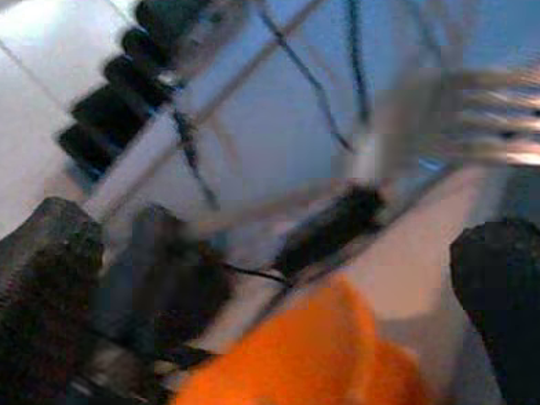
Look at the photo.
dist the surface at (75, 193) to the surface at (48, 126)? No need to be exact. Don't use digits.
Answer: thirteen centimetres
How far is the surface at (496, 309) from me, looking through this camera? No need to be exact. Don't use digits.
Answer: nine centimetres
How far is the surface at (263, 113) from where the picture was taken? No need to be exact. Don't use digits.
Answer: fifty-six centimetres
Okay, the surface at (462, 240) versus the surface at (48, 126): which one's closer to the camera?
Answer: the surface at (462, 240)
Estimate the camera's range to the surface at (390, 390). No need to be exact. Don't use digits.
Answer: twenty-nine centimetres
